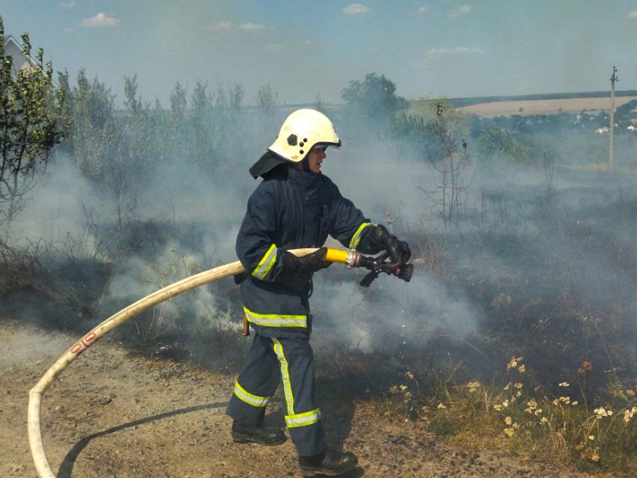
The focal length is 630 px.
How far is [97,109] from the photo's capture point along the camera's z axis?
48.4ft

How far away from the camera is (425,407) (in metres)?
3.98

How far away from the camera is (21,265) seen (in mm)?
6767

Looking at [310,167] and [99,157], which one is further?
[99,157]

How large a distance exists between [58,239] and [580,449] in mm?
7076

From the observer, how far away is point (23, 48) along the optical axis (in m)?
6.93

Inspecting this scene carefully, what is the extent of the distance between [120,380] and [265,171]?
2.24 meters

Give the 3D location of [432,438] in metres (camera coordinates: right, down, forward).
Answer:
(0.68, 1.19, 3.70)

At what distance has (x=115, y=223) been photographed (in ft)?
31.1

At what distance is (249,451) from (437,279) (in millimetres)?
3719

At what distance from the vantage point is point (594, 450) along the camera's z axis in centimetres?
329

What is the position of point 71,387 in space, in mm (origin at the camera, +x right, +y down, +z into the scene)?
(-1716, 1038, 4554)

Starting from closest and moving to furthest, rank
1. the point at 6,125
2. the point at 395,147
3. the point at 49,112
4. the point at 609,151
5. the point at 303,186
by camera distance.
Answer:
the point at 303,186 < the point at 6,125 < the point at 49,112 < the point at 395,147 < the point at 609,151

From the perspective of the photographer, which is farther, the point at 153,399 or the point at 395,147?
the point at 395,147

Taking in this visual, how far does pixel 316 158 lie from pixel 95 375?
2.56 metres

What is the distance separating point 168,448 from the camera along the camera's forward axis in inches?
147

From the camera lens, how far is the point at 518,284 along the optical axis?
21.8 feet

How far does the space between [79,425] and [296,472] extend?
4.86 feet

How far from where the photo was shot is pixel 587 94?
77289mm

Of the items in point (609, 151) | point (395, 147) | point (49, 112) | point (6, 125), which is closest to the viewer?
point (6, 125)

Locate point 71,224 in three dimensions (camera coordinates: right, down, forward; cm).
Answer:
(-351, -21, 930)

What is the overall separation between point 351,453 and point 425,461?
1.39 ft

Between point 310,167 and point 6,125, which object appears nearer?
point 310,167
